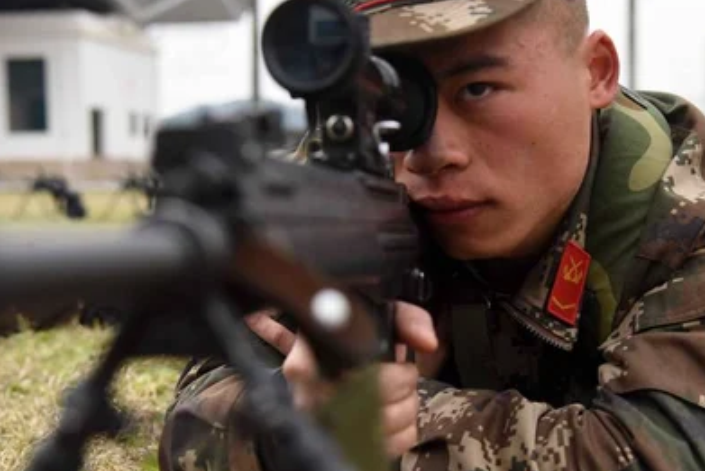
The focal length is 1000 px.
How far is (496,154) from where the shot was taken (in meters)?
2.00

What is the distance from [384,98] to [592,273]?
0.80 m

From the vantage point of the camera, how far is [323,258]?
1.20 meters

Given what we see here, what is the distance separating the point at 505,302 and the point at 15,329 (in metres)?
3.07

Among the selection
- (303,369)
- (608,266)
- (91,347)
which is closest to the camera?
(303,369)

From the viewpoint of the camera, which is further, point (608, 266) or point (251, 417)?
point (608, 266)

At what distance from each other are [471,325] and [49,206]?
55.4 feet

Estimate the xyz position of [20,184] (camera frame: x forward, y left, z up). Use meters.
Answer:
(28.38, 9.29, 1.42)

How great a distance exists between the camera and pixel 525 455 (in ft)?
5.92

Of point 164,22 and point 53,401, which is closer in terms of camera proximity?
point 53,401

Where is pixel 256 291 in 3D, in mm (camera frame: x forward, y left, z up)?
(1053, 100, -58)

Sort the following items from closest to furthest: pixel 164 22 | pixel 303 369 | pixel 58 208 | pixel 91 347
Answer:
pixel 303 369, pixel 91 347, pixel 58 208, pixel 164 22

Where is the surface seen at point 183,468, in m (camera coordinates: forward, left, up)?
(2.03, 0.34, -0.47)

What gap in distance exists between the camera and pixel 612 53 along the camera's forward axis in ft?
7.40

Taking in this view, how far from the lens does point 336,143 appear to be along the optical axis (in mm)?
1449

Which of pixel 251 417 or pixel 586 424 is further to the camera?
pixel 586 424

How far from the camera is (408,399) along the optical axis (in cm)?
163

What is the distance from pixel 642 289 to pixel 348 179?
3.22ft

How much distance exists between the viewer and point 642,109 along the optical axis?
8.28 ft

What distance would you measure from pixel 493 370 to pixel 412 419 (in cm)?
76

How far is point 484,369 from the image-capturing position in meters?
2.41

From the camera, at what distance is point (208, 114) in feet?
3.58

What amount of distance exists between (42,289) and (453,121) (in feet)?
4.15
